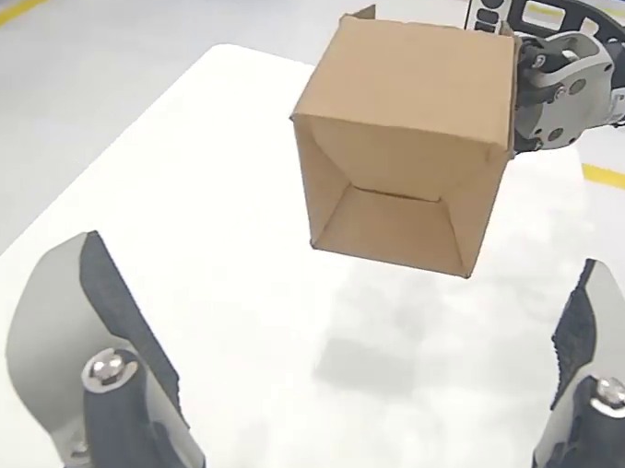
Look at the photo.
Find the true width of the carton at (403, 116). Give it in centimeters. 8.0 cm
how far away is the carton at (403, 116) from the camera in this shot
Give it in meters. 0.159 m
